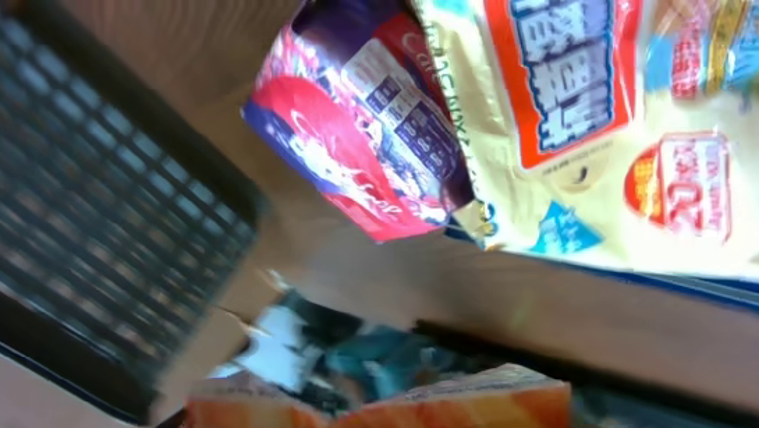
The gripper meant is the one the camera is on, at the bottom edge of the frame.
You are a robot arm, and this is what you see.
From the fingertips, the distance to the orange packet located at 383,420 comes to 2.3 cm.
